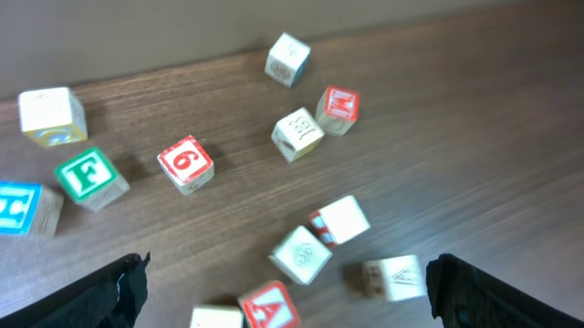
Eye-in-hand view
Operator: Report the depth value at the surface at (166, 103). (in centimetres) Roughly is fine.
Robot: 26 cm.
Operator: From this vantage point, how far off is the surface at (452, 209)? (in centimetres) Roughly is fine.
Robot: The depth is 29 cm.
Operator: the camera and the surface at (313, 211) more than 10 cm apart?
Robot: Yes
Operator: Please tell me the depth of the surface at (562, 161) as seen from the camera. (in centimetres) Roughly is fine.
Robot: Somewhere near 35 cm.
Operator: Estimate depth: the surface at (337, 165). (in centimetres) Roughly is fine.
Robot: I'd estimate 28 cm.
